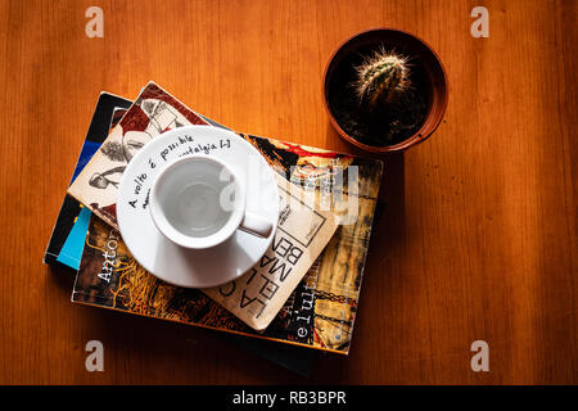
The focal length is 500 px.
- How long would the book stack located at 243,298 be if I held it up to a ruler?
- ~236 millimetres.
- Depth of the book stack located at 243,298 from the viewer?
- ~376 millimetres.
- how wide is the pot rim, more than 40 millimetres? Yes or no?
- Yes.
